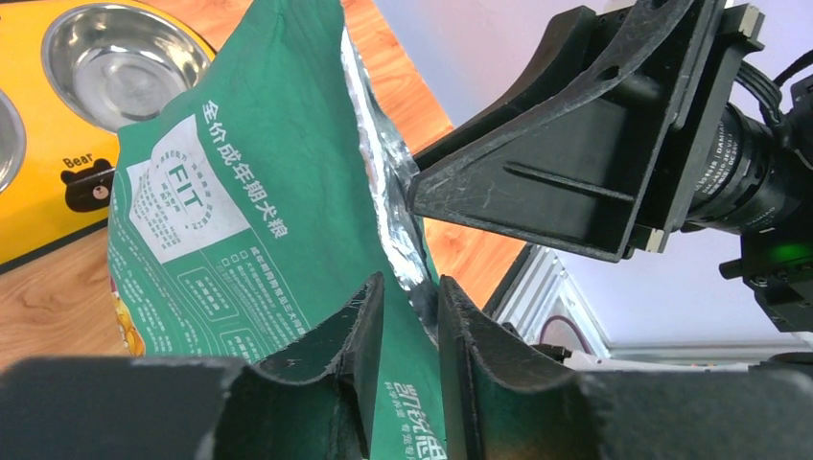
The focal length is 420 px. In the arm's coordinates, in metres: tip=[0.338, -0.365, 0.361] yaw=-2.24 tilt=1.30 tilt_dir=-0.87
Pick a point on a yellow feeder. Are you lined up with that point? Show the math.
Yellow feeder: at (100, 59)
Going straight down, the gripper lands at: (409, 282)
Offset right in the image ≈ -0.144 m
Offset up in the image ≈ 0.257 m
Image right, in the arm's axes = (cos(yaw), sin(yaw)) = (cos(-2.24), sin(-2.24)) = (-0.620, -0.784)
Image up, in the arm's axes = (-sin(yaw), cos(yaw)) = (0.784, -0.620)
Move = offset right × image right + offset up × image up = -0.144 × (-0.620, -0.784) + 0.257 × (0.784, -0.620) = (0.291, -0.046) m
Goal = tip + move = (0.338, -0.365) + (0.291, -0.046) = (0.629, -0.411) m
Distance to move = √(0.291² + (-0.046)²) = 0.295 m
Lined up (within 0.02 m)? 0.295 ≥ 0.02, so no
